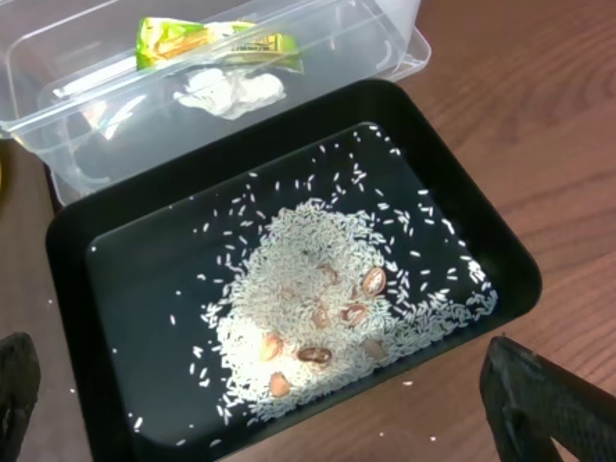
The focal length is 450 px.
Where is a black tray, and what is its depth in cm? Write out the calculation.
Location: (482, 262)
Endpoints: (72, 367), (470, 177)
Apparent size = √((470 - 72)² + (367 - 177)²) = 441 px
Physical size ≈ 27.2 cm
Distance from the camera = focal length · physical size / apparent size = 450 · 27.2 / 441 = 27.8 cm
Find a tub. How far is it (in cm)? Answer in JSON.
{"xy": [22, 46], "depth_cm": 33.7}
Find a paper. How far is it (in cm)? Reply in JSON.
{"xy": [226, 90], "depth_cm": 34.1}
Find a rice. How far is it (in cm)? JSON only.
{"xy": [314, 296], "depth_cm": 29.5}
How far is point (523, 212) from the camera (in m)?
0.302
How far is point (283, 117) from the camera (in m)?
0.325
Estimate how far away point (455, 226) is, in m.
0.302
